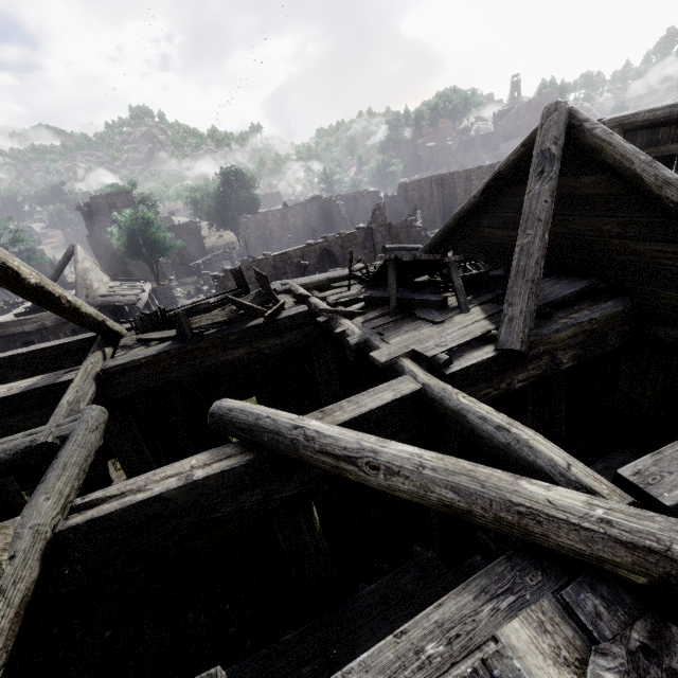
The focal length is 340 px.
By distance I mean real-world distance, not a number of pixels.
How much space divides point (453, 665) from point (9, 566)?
362 cm

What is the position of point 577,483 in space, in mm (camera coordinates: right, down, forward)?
(1978, 1197, 2807)

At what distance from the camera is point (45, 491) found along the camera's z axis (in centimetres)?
368

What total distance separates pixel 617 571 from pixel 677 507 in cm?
104

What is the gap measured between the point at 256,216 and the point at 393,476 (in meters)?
40.3

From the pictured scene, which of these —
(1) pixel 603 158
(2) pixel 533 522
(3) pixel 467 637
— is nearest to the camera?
(3) pixel 467 637

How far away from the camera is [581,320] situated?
18.0 ft

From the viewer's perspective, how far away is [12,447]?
4.60 meters

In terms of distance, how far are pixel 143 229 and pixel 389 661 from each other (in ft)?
123

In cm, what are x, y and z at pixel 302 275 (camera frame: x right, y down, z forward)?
(-220, -379, 2038)

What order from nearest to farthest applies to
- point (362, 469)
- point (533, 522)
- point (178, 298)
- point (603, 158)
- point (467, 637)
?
point (467, 637) → point (533, 522) → point (362, 469) → point (603, 158) → point (178, 298)

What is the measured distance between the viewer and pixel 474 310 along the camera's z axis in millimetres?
5930

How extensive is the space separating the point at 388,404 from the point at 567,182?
572 cm

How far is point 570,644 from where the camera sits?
1976 millimetres

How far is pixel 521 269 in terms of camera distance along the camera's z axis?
5.09 m

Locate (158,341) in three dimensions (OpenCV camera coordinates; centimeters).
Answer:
(-412, 6, 773)

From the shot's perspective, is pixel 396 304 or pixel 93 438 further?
pixel 396 304

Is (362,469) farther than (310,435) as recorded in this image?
No

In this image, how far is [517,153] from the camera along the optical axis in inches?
273

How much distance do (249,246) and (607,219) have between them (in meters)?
38.0

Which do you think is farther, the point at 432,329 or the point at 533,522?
the point at 432,329

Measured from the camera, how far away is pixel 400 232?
30469 millimetres

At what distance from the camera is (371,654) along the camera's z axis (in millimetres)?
2080
